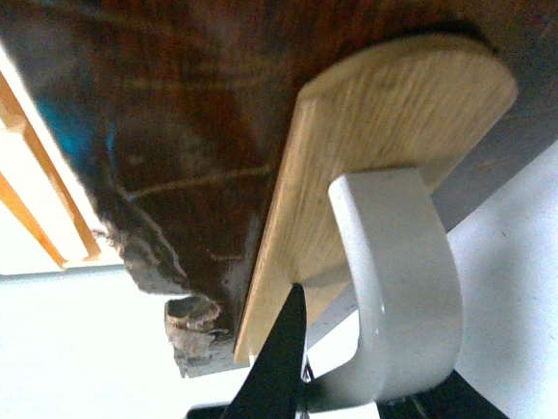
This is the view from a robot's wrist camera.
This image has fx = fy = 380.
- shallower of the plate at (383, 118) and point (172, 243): plate at (383, 118)
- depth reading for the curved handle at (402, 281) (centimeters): 5.4
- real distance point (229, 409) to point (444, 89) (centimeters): 5.7
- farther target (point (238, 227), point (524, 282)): point (524, 282)
